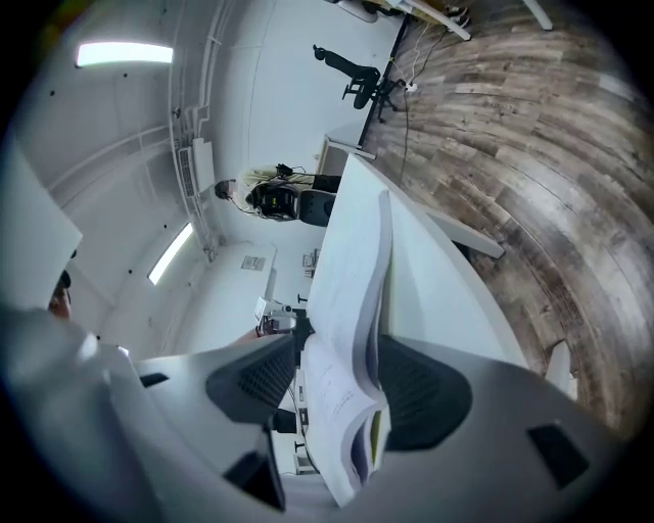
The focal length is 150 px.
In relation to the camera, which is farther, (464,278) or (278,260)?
(278,260)

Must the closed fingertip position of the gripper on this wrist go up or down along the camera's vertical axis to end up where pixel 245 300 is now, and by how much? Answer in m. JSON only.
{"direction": "down", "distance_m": 0.795}

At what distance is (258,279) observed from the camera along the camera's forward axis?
344.1 centimetres

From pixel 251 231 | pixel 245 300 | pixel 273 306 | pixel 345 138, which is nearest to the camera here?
pixel 273 306

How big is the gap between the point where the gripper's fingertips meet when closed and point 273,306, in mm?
341

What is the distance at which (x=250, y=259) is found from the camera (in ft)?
12.186

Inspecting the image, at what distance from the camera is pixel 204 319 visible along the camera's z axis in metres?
2.479

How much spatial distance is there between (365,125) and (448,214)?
2535 millimetres

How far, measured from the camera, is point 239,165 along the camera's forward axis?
2545 mm

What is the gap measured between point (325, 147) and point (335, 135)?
1007mm

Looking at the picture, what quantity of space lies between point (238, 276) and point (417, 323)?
399.2cm

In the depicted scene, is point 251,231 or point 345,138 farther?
point 251,231

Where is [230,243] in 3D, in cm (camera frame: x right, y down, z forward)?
(-290.0, -51.3, 386.0)

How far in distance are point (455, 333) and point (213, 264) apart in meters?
4.472

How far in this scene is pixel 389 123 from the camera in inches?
59.45

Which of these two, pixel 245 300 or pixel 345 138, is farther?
pixel 245 300

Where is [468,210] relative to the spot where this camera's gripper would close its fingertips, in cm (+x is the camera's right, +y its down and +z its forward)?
(75.8, -33.6, 56.3)

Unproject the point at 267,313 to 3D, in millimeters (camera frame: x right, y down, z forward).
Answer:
(-173, 135, 375)

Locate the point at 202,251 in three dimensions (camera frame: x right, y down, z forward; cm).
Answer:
(-278.1, -21.3, 270.7)

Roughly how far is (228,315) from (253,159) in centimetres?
316.9

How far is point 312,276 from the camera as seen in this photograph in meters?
3.936

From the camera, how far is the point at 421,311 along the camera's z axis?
8.9cm

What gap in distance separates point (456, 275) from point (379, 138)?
2.524 metres

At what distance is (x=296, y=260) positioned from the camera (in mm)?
4130

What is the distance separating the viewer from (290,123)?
211.1 centimetres

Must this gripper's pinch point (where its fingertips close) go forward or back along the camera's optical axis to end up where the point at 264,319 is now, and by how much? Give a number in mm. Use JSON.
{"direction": "forward", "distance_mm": 249}

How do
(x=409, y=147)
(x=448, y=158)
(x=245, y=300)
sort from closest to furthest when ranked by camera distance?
(x=448, y=158), (x=409, y=147), (x=245, y=300)
